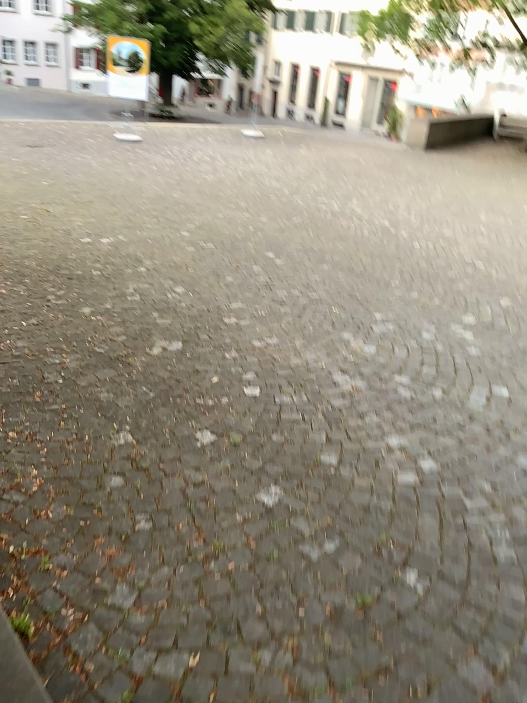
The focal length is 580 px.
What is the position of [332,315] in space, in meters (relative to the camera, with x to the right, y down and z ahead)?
(0.53, -0.26, 4.57)

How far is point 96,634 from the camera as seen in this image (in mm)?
1861

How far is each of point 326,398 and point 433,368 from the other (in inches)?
35.5

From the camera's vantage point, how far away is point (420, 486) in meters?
2.64

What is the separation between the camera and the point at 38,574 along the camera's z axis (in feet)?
6.80

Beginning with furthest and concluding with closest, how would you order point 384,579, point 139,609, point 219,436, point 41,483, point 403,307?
point 403,307 → point 219,436 → point 41,483 → point 384,579 → point 139,609

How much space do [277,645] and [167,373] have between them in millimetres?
1921

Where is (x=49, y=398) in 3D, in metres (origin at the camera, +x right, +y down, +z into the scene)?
(-1.17, 0.26, 3.17)

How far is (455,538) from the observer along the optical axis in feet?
7.68

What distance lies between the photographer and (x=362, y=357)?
12.8 ft

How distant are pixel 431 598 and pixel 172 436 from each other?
4.63 feet

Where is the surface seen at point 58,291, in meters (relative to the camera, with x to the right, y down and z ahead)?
(-1.64, -0.46, 4.64)

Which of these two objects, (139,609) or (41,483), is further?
(41,483)

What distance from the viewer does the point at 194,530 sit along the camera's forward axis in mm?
2324

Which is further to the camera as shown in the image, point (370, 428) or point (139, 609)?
point (370, 428)

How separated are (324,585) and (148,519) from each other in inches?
29.5

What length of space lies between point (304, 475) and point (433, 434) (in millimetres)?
804

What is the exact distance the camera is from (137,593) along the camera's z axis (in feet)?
6.64

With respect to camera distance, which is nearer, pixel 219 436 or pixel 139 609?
pixel 139 609

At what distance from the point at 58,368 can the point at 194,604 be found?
194 centimetres

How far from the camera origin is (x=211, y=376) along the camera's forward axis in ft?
11.5

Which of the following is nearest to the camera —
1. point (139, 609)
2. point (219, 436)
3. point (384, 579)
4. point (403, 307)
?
point (139, 609)

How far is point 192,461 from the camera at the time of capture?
2.73 m
